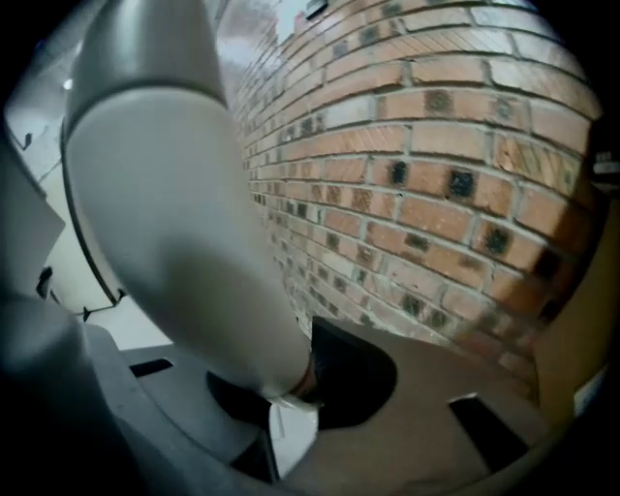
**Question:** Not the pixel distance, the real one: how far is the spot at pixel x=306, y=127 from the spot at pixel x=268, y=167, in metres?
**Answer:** 0.264 m.

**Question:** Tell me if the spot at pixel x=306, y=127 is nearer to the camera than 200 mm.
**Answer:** No.

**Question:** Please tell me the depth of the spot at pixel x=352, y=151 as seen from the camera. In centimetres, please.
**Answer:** 25.7 cm.

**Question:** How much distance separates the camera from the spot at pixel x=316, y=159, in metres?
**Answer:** 0.339 m.

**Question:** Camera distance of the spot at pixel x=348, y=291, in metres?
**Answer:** 0.387 m.

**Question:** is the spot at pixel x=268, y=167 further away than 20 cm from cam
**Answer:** Yes.

